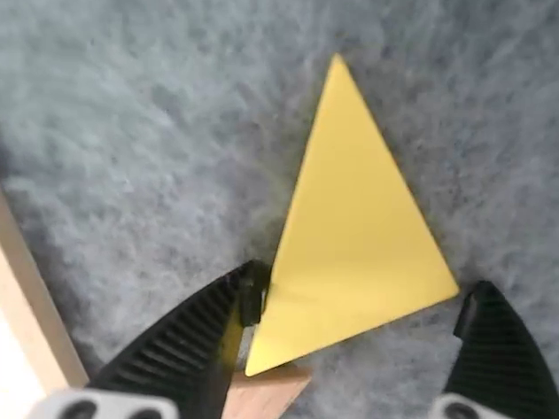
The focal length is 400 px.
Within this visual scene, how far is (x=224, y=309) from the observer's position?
0.330 ft

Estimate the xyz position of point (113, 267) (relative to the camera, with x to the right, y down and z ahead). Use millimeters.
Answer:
(-49, 17, 118)

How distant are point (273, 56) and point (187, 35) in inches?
0.76

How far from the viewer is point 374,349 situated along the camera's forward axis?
12.6 cm

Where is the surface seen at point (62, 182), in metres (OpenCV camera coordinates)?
(-0.057, -0.007, 0.106)

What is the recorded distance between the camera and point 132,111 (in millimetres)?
97

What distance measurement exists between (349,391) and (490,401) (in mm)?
67

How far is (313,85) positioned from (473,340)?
0.068 meters

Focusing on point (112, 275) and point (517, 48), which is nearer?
point (517, 48)

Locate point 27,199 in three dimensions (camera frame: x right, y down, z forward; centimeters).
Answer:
(-6.7, -0.3, 10.9)

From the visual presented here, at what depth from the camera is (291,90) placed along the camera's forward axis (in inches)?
3.63

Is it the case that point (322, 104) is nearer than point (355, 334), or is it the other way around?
point (322, 104)

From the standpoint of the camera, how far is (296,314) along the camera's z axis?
0.114 meters

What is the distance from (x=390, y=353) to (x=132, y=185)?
0.093 m

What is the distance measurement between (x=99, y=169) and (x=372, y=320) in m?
0.084

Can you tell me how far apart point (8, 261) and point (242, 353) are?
0.071 meters

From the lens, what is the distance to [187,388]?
8.0cm

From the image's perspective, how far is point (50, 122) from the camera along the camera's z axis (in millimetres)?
99

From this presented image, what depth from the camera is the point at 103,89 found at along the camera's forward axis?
0.311ft

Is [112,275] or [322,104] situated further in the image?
[112,275]

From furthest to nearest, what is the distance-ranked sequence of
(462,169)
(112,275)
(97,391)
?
(112,275) > (462,169) > (97,391)

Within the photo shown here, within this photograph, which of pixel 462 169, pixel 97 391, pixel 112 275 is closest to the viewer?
pixel 97 391

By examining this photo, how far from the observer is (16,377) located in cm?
13.7
